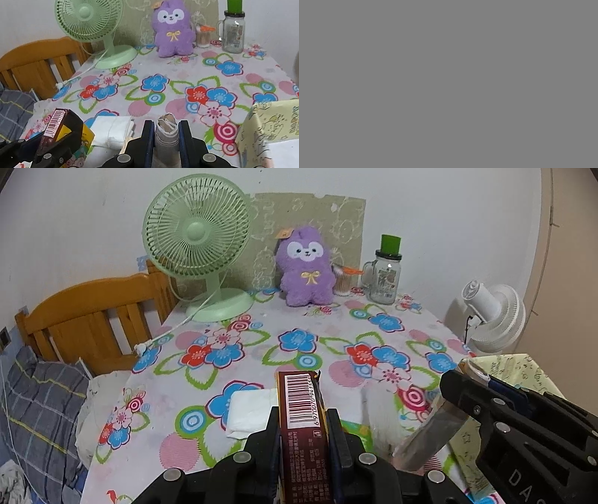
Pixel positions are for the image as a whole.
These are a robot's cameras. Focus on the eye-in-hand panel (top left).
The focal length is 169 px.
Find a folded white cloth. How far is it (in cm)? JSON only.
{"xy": [111, 130], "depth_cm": 28.8}
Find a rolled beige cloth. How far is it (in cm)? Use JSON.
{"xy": [165, 158], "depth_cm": 11.0}
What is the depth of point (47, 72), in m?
0.76
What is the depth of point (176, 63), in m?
0.53
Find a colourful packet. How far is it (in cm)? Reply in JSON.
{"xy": [82, 147], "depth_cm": 14.9}
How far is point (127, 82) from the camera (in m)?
0.47
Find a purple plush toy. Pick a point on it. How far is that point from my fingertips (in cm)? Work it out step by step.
Where the fingertips would meet: pixel (166, 129), depth ~ 12.9 cm
Purple plush toy: pixel (172, 27), depth ~ 53.7 cm
Forward = object depth - fingertip depth = 53.7 - 12.9 = 40.8 cm
Right of the fingertips ~ 2.3 cm
Down from the fingertips ~ -22.2 cm
Total distance = sqrt(forward**2 + right**2 + down**2) = sqrt(40.8**2 + 2.3**2 + (-22.2)**2) = 46.5 cm
